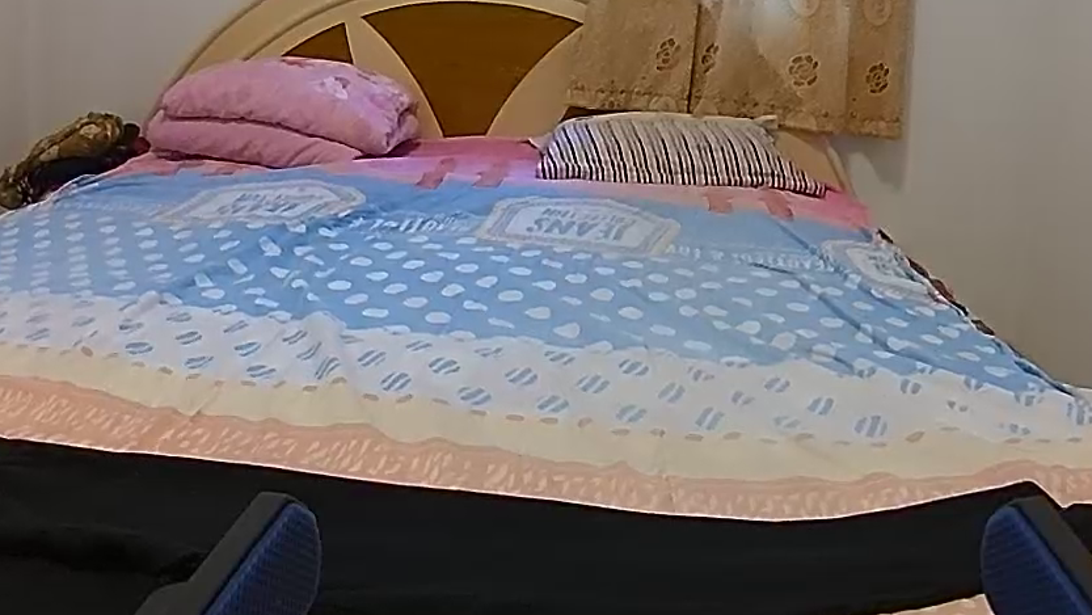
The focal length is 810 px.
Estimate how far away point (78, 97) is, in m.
1.918
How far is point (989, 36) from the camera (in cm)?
200.2
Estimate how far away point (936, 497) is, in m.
0.546
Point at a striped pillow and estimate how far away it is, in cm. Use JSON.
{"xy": [620, 143], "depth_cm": 171.3}
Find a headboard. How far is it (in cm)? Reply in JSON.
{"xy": [467, 19], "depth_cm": 192.5}
